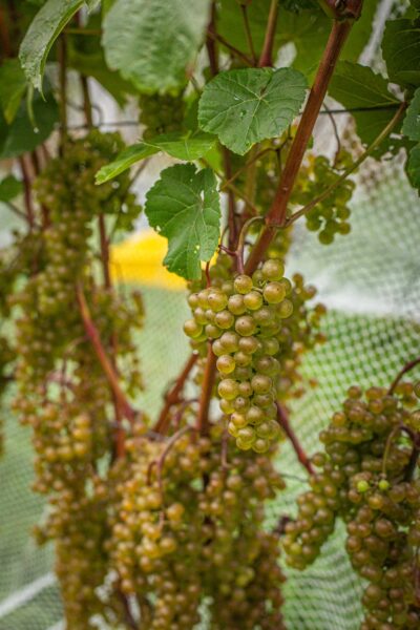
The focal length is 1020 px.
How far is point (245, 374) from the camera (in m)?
0.705
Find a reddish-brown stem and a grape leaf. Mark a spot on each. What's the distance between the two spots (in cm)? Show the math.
Reddish-brown stem: pixel (300, 143), depth ≈ 70.5 cm
Grape leaf: pixel (155, 145), depth ≈ 71.4 cm
Offset across the image ≈ 10.1 cm
Depth offset = 71.4 - 70.5 = 0.9 cm
Total distance = sqrt(offset across the image^2 + depth offset^2) = sqrt(10.1^2 + 0.9^2) = 10.1 cm
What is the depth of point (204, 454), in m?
0.946
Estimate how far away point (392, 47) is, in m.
0.747
